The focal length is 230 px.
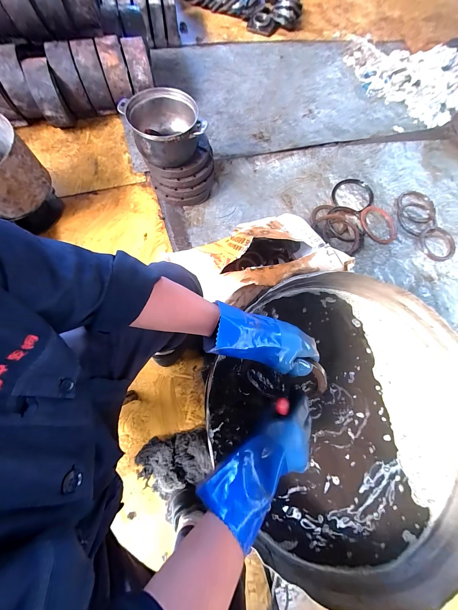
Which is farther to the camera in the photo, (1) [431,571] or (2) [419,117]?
(2) [419,117]

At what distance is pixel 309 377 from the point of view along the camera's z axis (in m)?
0.520

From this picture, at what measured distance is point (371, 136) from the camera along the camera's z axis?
1.037 metres

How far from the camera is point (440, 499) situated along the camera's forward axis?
18.54 inches

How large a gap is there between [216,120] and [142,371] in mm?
1066

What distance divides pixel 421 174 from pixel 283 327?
113.4 centimetres

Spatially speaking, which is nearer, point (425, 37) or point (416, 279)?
point (416, 279)

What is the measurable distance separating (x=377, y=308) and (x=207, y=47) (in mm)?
1350

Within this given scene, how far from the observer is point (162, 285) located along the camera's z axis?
32.8 cm

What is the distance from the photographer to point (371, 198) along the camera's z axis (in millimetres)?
938

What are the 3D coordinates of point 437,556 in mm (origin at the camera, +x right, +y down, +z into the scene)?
(372, 450, 417)

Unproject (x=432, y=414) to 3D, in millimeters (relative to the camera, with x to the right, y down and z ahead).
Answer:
(440, 237, 505)

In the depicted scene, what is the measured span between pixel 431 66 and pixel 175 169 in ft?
4.086

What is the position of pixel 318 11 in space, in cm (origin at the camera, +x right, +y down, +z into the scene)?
(39.9, -130.9, 104.2)

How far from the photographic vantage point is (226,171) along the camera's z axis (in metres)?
0.930

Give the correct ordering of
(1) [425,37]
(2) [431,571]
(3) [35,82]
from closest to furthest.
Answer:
1. (2) [431,571]
2. (3) [35,82]
3. (1) [425,37]

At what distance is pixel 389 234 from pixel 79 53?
4.498 feet

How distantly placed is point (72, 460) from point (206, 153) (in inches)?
33.65

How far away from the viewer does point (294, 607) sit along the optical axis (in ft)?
2.043

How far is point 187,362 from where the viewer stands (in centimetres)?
78.5

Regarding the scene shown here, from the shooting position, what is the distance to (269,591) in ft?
2.066

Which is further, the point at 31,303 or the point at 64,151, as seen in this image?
the point at 64,151

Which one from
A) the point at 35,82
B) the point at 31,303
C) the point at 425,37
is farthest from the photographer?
the point at 425,37
